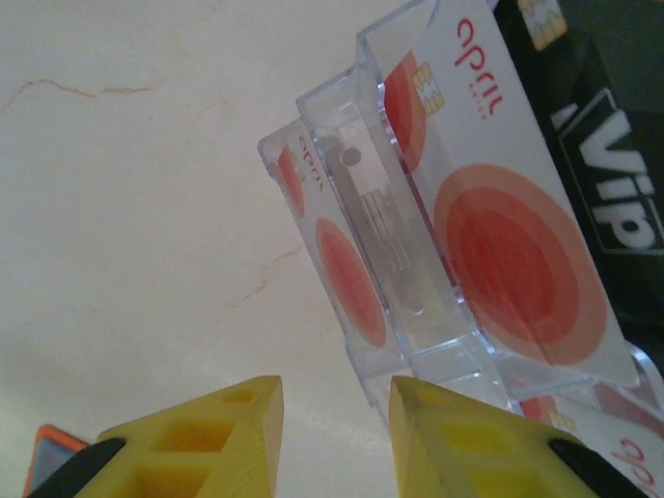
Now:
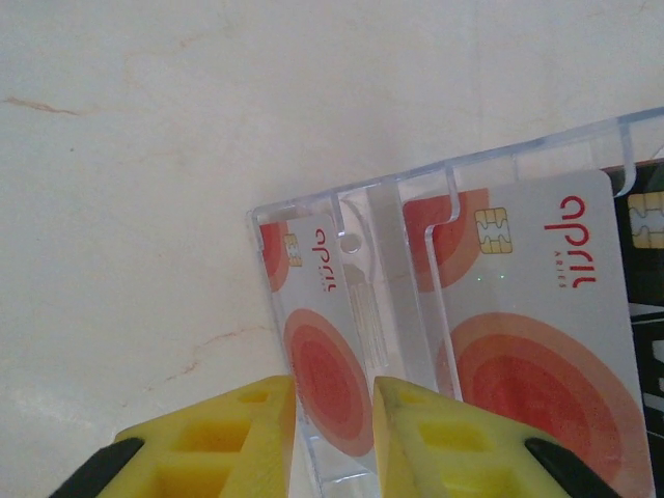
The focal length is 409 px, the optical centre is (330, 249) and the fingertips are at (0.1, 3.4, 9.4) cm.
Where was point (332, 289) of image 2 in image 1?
[322, 188]
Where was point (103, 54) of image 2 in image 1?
[157, 36]
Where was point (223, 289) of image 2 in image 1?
[277, 215]
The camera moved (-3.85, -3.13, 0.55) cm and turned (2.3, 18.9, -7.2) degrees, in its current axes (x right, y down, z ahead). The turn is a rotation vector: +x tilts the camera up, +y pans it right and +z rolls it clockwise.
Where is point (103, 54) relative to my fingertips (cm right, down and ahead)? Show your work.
In image 1: (157, 36)
Lens distortion: small
Corrected for the turn = (157, 36) rotated by (-2.3, -18.9, 7.2) degrees = (8, -20)
Disparity in x = 8 - 103 = -95 px
Pixels from centre = 8 - 330 = -322 px
Depth = (focal length × move right - pixels from centre × move ahead) / disparity = (409 × (-3.85) - (-322) × 0.55) / (-95) = (-1574.65 - (-177.1)) / (-95) = -1397.55 / (-95) = 14.7 cm
Right of the camera = (x - centre x) × depth / focal length = (103 - 330) × 14.7 / 409 = -8.2 cm
Down from the camera = (y - centre y) × depth / focal length = (54 - 249) × 14.7 / 409 = -7.0 cm
From the fingertips = (right, down, depth) - fingertips = (-8.2, -7.0, 14.7) - (0.1, 3.4, 9.4) = (-8.3, -10.4, 5.3) cm
If I closed now, would that point be between the fingertips? no
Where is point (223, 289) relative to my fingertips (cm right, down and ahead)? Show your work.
In image 1: (277, 215)
Lens distortion: small
Corrected for the turn = (277, 215) rotated by (-2.3, -18.9, 7.2) degrees = (133, 213)
Disparity in x = 133 - 223 = -90 px
Pixels from centre = 133 - 330 = -197 px
Depth = (focal length × move right - pixels from centre × move ahead) / disparity = (409 × (-3.85) - (-197) × 0.55) / (-90) = (-1574.65 - (-108.35)) / (-90) = -1466.3 / (-90) = 16.3 cm
Right of the camera = (x - centre x) × depth / focal length = (223 - 330) × 16.3 / 409 = -4.3 cm
Down from the camera = (y - centre y) × depth / focal length = (289 - 249) × 16.3 / 409 = 1.6 cm
From the fingertips = (right, down, depth) - fingertips = (-4.3, 1.6, 16.3) - (0.1, 3.4, 9.4) = (-4.4, -1.8, 6.9) cm
If I closed now, would that point be between the fingertips? no
